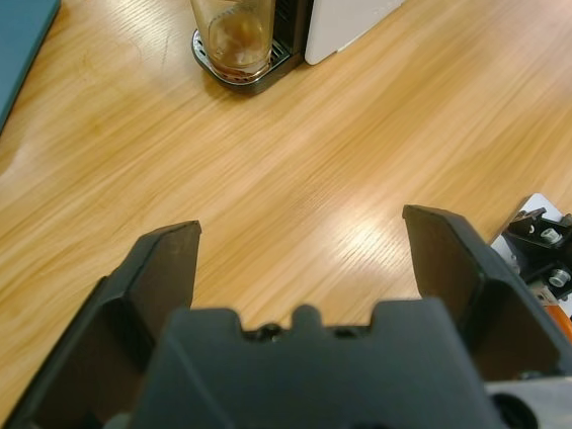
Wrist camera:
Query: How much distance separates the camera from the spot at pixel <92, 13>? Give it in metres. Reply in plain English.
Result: Relative to the camera, the spot at pixel <92, 13> sits at a depth of 0.350 m.
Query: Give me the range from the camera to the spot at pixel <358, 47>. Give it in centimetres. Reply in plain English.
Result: The spot at pixel <358, 47> is at a depth of 37.2 cm.
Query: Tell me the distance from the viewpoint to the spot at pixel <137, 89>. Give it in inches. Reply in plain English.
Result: Seen from the camera, the spot at pixel <137, 89> lies at a depth of 12.9 in.
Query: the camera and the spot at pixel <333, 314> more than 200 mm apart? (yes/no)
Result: Yes.
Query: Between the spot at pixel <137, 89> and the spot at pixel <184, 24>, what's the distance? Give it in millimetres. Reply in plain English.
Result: The 3D distance between the spot at pixel <137, 89> and the spot at pixel <184, 24> comes to 95 mm.
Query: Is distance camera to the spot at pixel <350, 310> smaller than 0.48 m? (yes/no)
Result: Yes.
